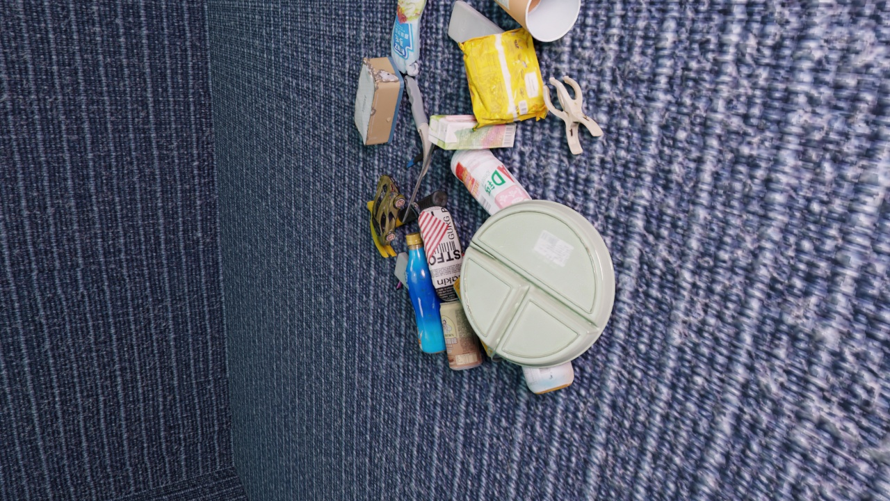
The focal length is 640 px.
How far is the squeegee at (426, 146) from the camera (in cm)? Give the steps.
Opposite edges: (408, 74), (406, 218)
Physical size ≈ 25.7 cm
Apparent size = √((408 − 406)² + (218 − 74)²) = 144 px
Distance from the camera = focal length × physical size / apparent size = 640 × 25.7 / 144 = 114.2 cm
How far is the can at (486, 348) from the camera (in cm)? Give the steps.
Opposite edges: (455, 280), (496, 362)
Physical size ≈ 14.6 cm
Apparent size = √((496 − 455)² + (362 − 280)²) = 92 px
Distance from the camera = focal length × physical size / apparent size = 640 × 14.6 / 92 = 101.6 cm
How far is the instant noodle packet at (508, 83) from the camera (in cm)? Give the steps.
Opposite edges: (494, 34), (513, 122)
Physical size ≈ 12.5 cm
Apparent size = √((513 − 494)² + (122 − 34)²) = 90 px
Distance from the camera = focal length × physical size / apparent size = 640 × 12.5 / 90 = 88.9 cm
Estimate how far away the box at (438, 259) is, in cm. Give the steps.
Opposite edges: (433, 207), (455, 300)
Physical size ≈ 16.7 cm
Apparent size = √((455 − 433)² + (300 − 207)²) = 96 px
Distance from the camera = focal length × physical size / apparent size = 640 × 16.7 / 96 = 111.3 cm
